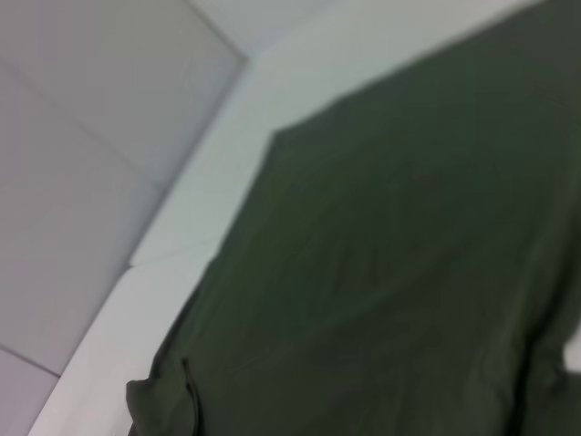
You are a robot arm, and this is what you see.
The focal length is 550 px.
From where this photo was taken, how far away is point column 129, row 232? ~103.7 cm
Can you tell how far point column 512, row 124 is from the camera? ~46.3 cm
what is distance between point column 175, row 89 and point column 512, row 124 ~84.9 cm
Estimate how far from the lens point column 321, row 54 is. ~95.2 cm
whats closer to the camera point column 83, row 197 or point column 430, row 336 Point column 430, row 336
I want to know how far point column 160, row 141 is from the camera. ~112.2 cm
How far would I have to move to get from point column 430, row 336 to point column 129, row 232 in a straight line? ~77.0 cm
